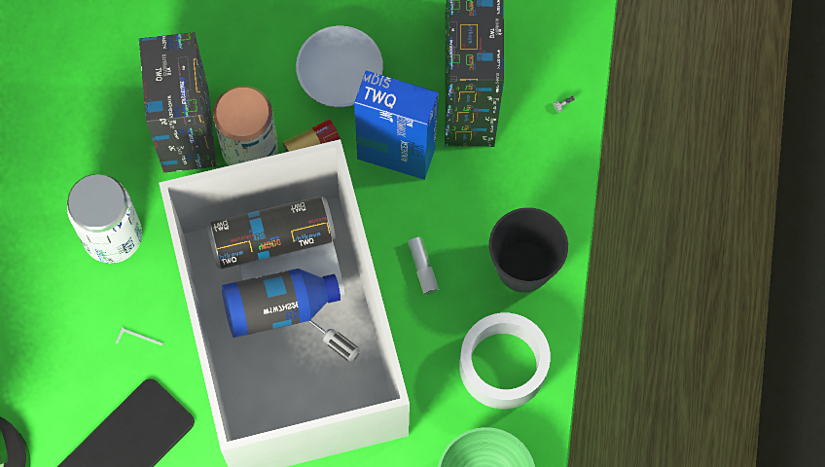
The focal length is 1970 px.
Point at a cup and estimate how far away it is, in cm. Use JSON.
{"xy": [527, 248], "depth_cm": 226.6}
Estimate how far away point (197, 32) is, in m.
2.345
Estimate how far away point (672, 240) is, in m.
2.969
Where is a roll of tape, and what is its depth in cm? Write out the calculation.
Pixel: (512, 328)
Edges: (488, 406), (519, 315)
Span in pixels = √((519 - 488)² + (406 - 315)²) = 96 px
Physical span ≈ 10.6 cm
Distance from the camera = focal length · physical span / span in pixels = 1970 · 10.6 / 96 = 217.5 cm
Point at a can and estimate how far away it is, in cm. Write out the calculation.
Pixel: (244, 125)
Edges: (236, 87), (253, 160)
Span in pixels = √((253 - 236)² + (160 - 87)²) = 75 px
Physical span ≈ 8.9 cm
Distance from the camera = focal length · physical span / span in pixels = 1970 · 8.9 / 75 = 233.8 cm
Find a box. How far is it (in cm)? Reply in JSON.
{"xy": [395, 125], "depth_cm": 214.8}
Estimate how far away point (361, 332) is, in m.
2.236
